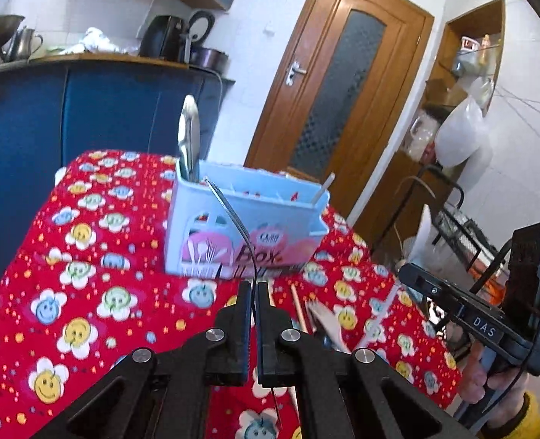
(1) What's the depth to the spot at pixel x=361, y=209, in cm? Roughly is fine. Spell it out.
Solution: One hundred fifty-eight centimetres.
(2) Say the depth of the spot at pixel x=110, y=61. In cm, please. Roughly is fine. Spell it out.
Solution: Forty-six centimetres.
(3) From the camera, how far is the spot at pixel x=253, y=140, in cm? Roughly is fine. Spell it out.
Solution: One hundred fifty-eight centimetres.
(4) Quick one: depth of the spot at pixel x=435, y=279, in cm? Roughly is fine. Spell it out.
Solution: Sixteen centimetres.
(5) depth of the spot at pixel x=394, y=166
In cm, please. Roughly is fine. Spell it out.
Solution: One hundred thirty-one centimetres.
(6) Which is the more faraway one, the spot at pixel x=350, y=134 or the spot at pixel x=296, y=255?
Solution: The spot at pixel x=350, y=134.
